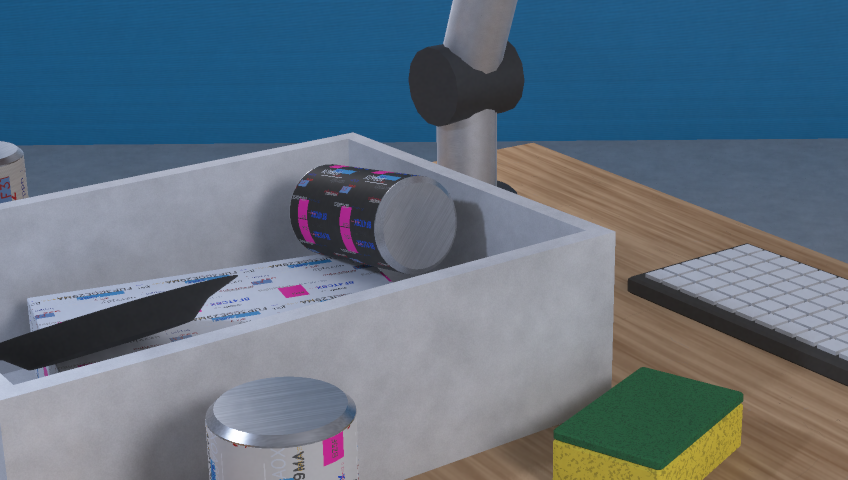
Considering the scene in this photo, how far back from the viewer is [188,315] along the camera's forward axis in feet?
2.874

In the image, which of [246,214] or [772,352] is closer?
[772,352]

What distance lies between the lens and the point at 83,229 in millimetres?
1053

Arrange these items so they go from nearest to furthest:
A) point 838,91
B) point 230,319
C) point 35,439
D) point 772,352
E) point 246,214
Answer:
point 35,439 < point 230,319 < point 772,352 < point 246,214 < point 838,91

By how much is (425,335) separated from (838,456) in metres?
0.263

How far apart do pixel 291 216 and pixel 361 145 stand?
9.8cm

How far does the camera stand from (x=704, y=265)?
1.183 m

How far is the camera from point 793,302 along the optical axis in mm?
1107

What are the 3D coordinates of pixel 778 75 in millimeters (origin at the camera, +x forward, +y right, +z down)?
(4194, 979, -454)

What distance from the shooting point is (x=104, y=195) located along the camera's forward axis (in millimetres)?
1055

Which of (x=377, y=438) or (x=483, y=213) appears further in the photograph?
(x=483, y=213)

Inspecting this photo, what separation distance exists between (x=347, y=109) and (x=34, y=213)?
3.255 meters

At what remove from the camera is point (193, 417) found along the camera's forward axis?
0.800 m

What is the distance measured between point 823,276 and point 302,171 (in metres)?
0.404

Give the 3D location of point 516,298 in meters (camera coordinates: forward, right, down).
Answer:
(0.915, 0.056, 0.035)

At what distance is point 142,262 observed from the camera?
108.7 centimetres

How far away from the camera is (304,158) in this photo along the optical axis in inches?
45.06
